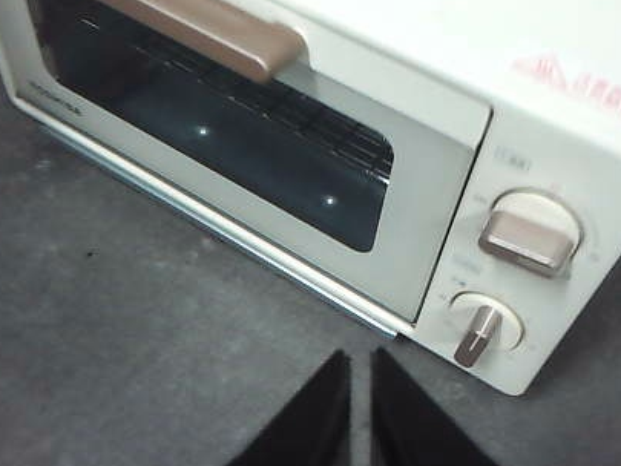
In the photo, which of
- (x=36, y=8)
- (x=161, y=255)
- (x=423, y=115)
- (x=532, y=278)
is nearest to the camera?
(x=423, y=115)

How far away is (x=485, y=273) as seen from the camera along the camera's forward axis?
30.3cm

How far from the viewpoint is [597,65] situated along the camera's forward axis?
9.87 inches

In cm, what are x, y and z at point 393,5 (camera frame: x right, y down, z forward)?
(3.2, -8.8, 26.3)

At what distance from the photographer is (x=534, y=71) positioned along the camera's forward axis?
24.5cm

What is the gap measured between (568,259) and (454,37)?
95mm

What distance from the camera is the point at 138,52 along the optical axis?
0.392m

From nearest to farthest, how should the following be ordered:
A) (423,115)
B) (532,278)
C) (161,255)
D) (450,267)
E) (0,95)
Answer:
(423,115)
(532,278)
(450,267)
(161,255)
(0,95)

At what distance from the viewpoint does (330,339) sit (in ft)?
1.328

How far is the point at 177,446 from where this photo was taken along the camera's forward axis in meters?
0.361

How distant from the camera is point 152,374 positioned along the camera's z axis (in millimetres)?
384

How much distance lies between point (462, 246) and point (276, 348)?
143 mm

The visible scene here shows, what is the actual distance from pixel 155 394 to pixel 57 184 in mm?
164

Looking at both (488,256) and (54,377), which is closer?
(488,256)

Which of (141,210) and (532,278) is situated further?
(141,210)

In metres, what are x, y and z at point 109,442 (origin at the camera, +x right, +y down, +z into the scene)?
(-0.100, 0.105, 0.361)

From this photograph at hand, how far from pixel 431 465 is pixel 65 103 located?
0.400 metres

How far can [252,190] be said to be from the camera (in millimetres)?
384

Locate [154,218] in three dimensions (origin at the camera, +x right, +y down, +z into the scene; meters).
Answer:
(-0.099, -0.010, 0.448)

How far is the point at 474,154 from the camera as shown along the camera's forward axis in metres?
0.263

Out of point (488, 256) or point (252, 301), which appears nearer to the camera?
point (488, 256)

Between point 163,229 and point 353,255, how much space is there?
0.142 m

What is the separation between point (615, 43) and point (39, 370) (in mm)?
323
